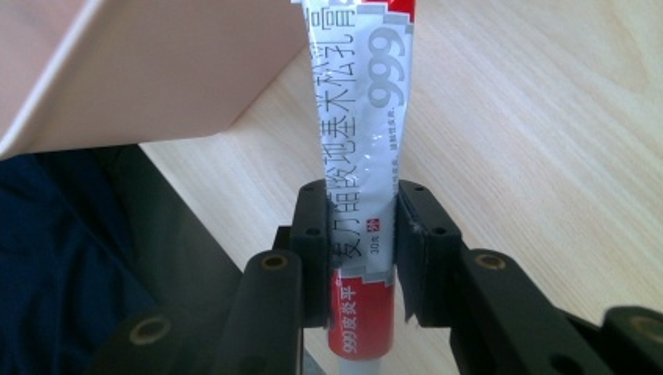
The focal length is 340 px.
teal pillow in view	no
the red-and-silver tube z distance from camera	8.4 cm
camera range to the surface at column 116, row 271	31.1 cm
